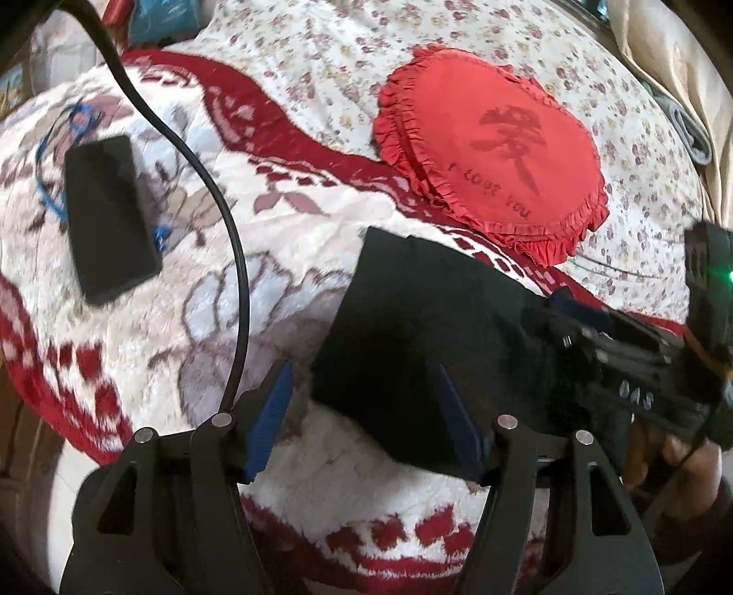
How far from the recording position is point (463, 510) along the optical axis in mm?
150

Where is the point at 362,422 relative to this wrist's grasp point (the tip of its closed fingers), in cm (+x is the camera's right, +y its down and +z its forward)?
(0.0, 3.9, 2.9)

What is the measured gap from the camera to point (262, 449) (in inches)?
2.94

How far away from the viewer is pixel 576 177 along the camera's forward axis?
1.054 feet

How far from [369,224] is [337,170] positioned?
0.139 meters

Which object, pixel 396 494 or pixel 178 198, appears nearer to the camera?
pixel 396 494

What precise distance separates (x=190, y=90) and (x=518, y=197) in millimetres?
463

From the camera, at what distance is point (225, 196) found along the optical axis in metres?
0.249

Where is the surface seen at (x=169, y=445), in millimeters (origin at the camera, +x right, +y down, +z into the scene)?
(-60, 45, 63)

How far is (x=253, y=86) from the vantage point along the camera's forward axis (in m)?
0.311

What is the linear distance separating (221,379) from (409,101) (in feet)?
1.329

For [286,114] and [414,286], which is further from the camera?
[286,114]

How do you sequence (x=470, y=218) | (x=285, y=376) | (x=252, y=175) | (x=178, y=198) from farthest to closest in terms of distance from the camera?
1. (x=470, y=218)
2. (x=252, y=175)
3. (x=178, y=198)
4. (x=285, y=376)

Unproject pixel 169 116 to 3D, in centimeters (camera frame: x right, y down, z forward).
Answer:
(-21.9, -20.7, 21.2)

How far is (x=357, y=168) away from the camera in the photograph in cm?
36.0

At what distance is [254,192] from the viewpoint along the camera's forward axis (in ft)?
0.868

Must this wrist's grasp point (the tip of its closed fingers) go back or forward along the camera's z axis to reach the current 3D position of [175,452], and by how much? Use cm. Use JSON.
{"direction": "back", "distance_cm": 6.9}

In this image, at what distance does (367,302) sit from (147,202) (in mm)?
240

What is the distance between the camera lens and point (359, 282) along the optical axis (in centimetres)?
19.5

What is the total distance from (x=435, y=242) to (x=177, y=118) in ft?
1.046

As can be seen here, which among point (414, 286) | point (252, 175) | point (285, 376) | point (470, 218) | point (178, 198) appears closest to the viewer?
point (285, 376)

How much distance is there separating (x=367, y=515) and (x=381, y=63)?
61.6cm

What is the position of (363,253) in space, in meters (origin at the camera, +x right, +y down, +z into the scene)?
(0.000, -0.035, 0.211)

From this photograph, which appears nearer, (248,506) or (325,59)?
(248,506)

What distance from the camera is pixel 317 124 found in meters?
0.416

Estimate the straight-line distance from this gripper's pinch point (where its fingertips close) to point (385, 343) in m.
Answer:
0.047

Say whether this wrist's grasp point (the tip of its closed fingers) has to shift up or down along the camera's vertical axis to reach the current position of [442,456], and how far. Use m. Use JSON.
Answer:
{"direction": "down", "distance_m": 0.062}
